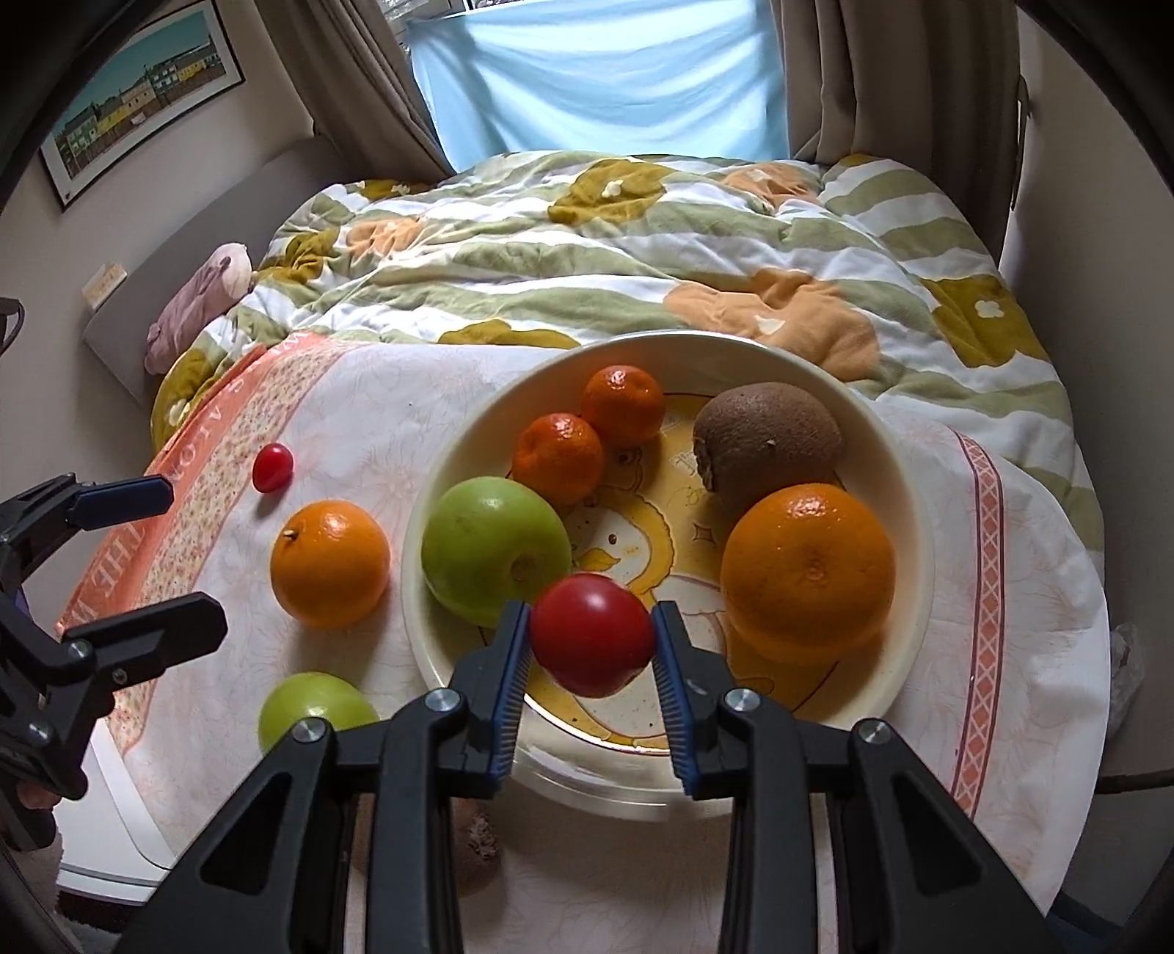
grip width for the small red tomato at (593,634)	3 cm
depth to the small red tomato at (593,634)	10 cm
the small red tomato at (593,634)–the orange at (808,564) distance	6 cm
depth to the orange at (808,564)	12 cm
